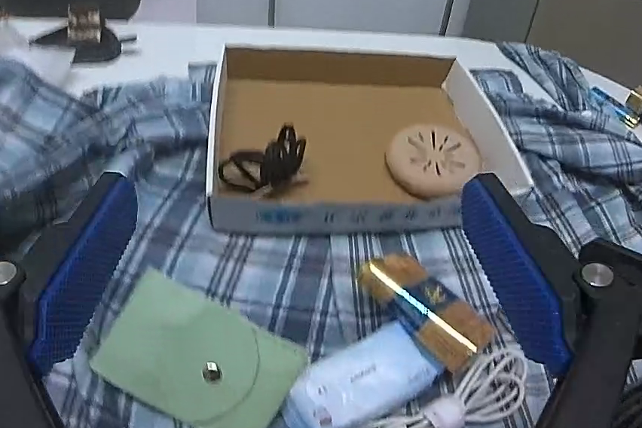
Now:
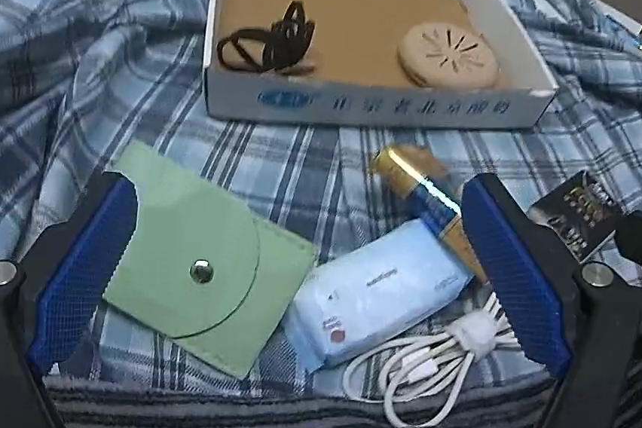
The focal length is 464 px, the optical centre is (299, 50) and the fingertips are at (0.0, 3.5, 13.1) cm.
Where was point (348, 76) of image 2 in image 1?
[337, 194]
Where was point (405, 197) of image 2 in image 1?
[386, 303]
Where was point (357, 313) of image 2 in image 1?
[342, 403]
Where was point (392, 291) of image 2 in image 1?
[371, 384]
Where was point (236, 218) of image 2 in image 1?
[239, 331]
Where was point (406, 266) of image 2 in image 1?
[384, 363]
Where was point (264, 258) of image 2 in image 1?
[263, 363]
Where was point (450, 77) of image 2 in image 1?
[434, 181]
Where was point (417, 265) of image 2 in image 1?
[394, 362]
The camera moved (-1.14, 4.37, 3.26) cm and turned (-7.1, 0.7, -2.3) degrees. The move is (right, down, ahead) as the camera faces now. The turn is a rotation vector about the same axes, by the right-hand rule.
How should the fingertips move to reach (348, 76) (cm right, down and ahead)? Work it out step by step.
Same point in image 1: (337, 194)
Lens distortion: too large to triangulate
Depth: about 32.9 cm
Right of the camera = (x - centre x) * depth / focal length = (348 - 299) * 32.9 / 464 = 3.5 cm
Down from the camera = (y - centre y) * depth / focal length = (76 - 50) * 32.9 / 464 = 1.8 cm
From the fingertips = (right, down, depth) - fingertips = (3.5, 1.8, 32.9) - (0.0, 3.5, 13.1) = (3.5, -1.7, 19.8) cm
Between the fingers? no
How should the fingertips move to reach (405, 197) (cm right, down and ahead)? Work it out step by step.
Same point in image 1: (386, 303)
Lens distortion: too large to triangulate
Depth: about 21.5 cm
Right of the camera: about 5.2 cm
Down from the camera: about 7.1 cm
From the fingertips = (right, down, depth) - fingertips = (5.2, 7.1, 21.5) - (0.0, 3.5, 13.1) = (5.2, 3.6, 8.4) cm
Between the fingers? no
